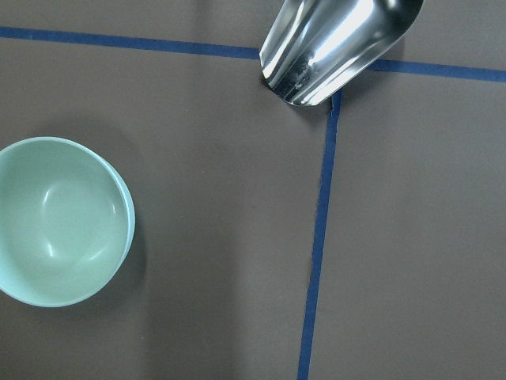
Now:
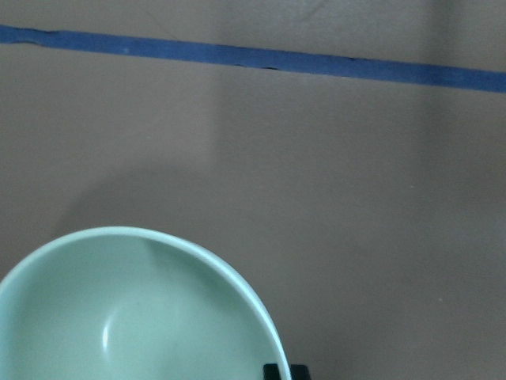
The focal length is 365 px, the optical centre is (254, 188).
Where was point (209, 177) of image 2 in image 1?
[79, 108]
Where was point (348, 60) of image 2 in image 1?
[152, 40]
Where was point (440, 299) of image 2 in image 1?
[206, 172]
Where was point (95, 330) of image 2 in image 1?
[15, 191]
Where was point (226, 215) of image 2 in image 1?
[89, 129]
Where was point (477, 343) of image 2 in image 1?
[226, 195]
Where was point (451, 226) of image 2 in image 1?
[210, 131]
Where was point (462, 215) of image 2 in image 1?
[215, 125]
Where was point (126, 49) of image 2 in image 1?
[31, 36]
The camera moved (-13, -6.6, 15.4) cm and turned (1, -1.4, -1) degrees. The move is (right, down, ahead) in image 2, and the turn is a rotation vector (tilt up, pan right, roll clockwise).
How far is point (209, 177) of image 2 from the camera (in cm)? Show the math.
Match in image 1: (79, 108)
Lens distortion: small
Without the rotation = (79, 108) rotated by (-1, 1.4, 1) degrees = (92, 113)
Disparity in x = 92 − 209 = -117 px
Pixels from centre = 92 − 254 = -162 px
Depth = (focal length × move right − pixels from centre × move ahead) ÷ disparity = (365 × (-13) − (-162) × 15.4) ÷ (-117) = (-4745 − (-2494.8)) ÷ (-117) = -2250.2 ÷ (-117) = 19.2 cm
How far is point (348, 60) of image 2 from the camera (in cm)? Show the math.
Match in image 1: (152, 40)
Lens distortion: small
Without the rotation = (152, 40) rotated by (-1, 1.4, 1) degrees = (165, 47)
Disparity in x = 165 − 348 = -183 px
Pixels from centre = 165 − 254 = -89 px
Depth = (focal length × move right − pixels from centre × move ahead) ÷ disparity = (365 × (-13) − (-89) × 15.4) ÷ (-183) = (-4745 − (-1370.6)) ÷ (-183) = -3374.4 ÷ (-183) = 18.4 cm
